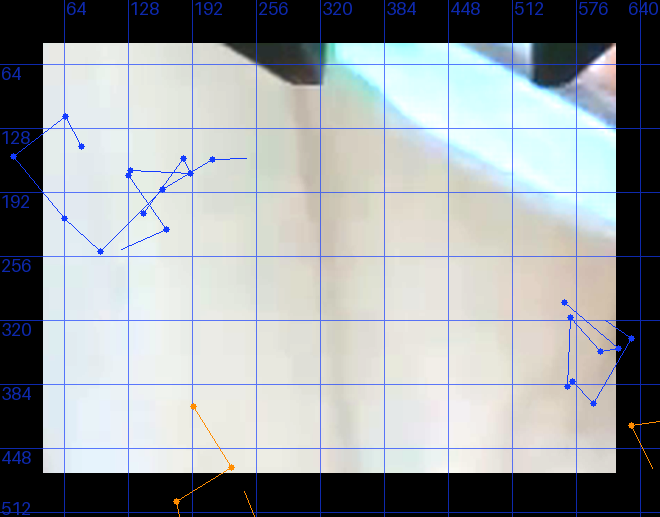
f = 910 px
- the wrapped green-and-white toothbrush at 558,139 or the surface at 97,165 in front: The wrapped green-and-white toothbrush at 558,139.
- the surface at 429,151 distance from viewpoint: 14.6 centimetres.
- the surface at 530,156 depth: 13.8 centimetres.
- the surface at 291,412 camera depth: 15.2 centimetres.
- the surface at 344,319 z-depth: 15.0 centimetres.
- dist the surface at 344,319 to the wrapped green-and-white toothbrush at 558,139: 4.5 centimetres.
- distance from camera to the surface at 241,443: 15.5 centimetres.
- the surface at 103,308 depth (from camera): 16.6 centimetres.
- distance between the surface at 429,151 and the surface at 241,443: 5.6 centimetres.
